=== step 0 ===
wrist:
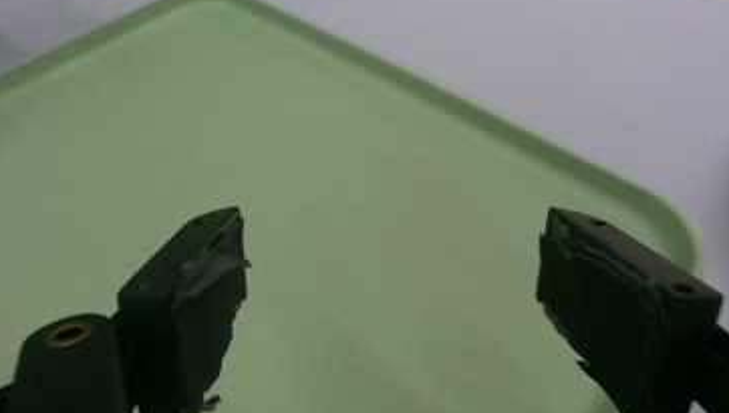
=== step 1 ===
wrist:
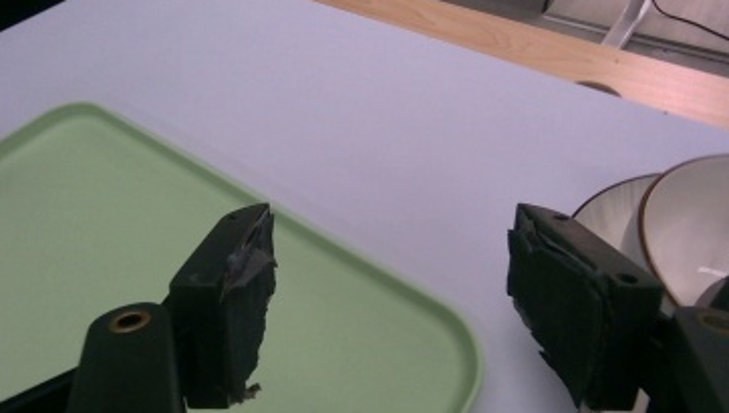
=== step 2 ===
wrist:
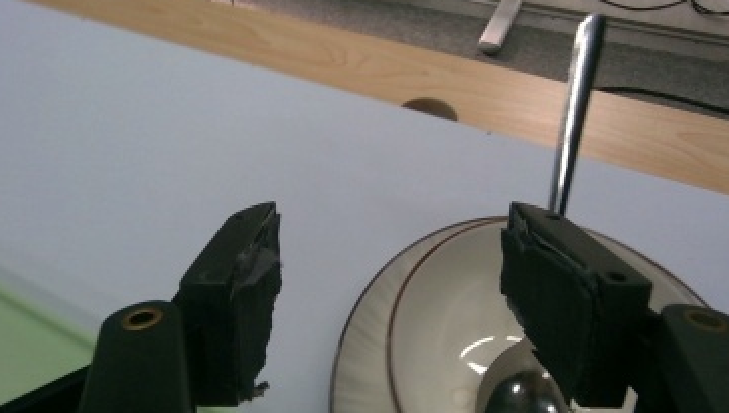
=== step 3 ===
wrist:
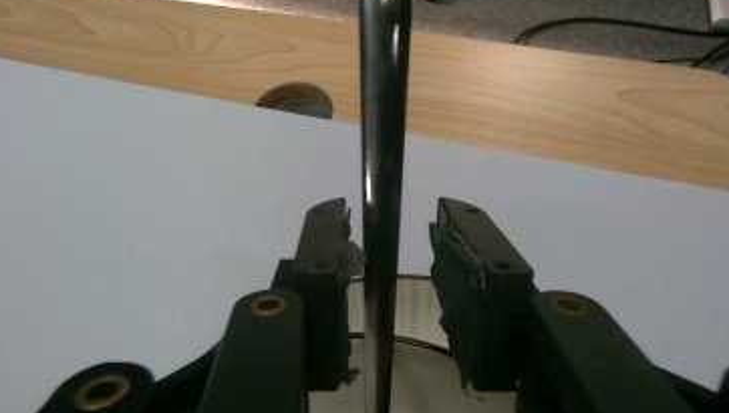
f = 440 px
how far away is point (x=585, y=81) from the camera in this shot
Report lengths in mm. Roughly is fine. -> ~260 millimetres
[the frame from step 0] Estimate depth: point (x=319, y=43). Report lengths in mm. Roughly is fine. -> ~298 millimetres
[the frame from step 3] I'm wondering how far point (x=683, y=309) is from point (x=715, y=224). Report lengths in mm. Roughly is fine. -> ~44 millimetres
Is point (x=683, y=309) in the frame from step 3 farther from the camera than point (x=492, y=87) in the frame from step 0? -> No
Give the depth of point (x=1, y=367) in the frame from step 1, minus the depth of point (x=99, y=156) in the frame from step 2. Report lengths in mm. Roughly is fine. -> -85 millimetres
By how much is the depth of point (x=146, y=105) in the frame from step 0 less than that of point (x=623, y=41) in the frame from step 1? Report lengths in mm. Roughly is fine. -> 1212 millimetres
